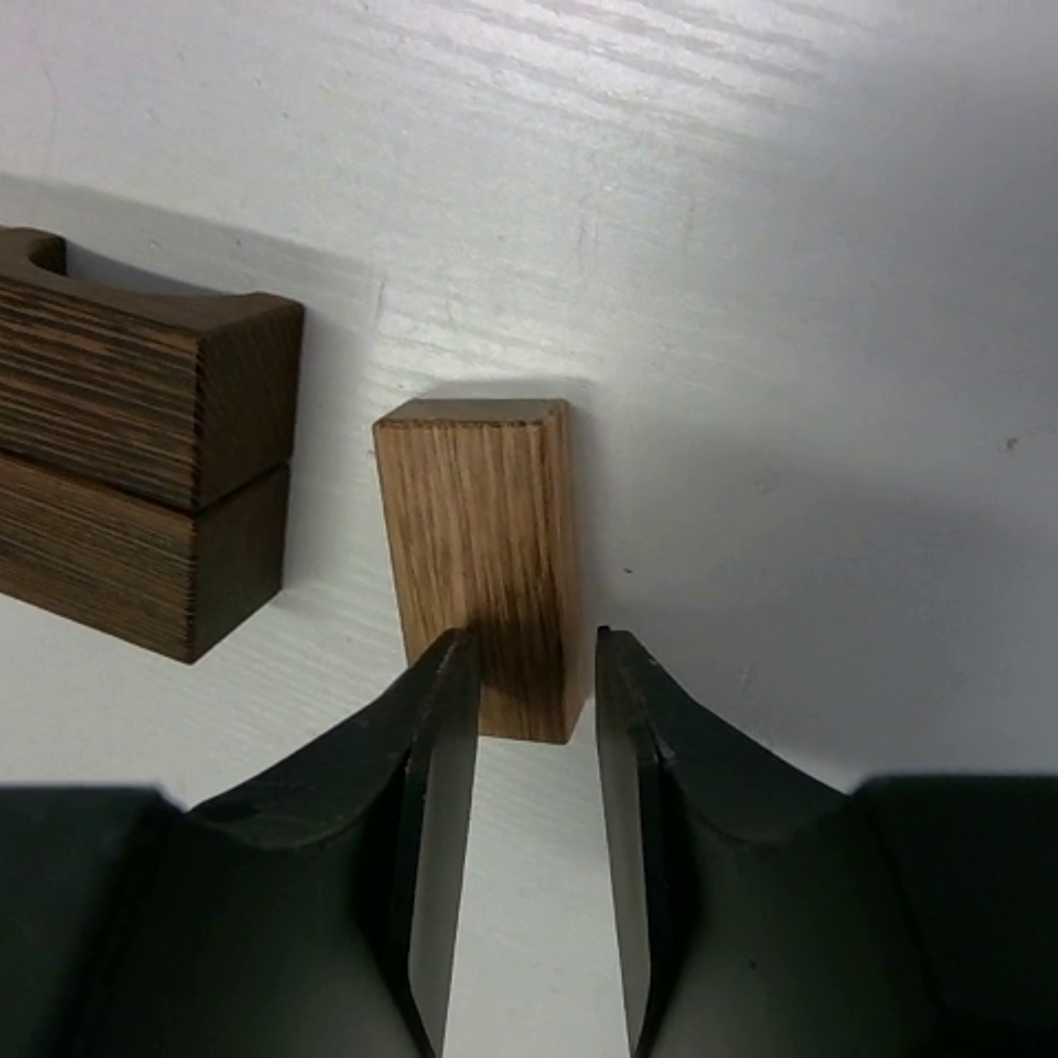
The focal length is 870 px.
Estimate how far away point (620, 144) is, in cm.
12.8
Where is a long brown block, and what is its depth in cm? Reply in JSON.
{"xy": [157, 397], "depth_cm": 13.3}
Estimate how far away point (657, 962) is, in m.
0.07
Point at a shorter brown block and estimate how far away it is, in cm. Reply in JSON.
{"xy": [477, 472], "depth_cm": 13.5}
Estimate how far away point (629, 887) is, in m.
0.09
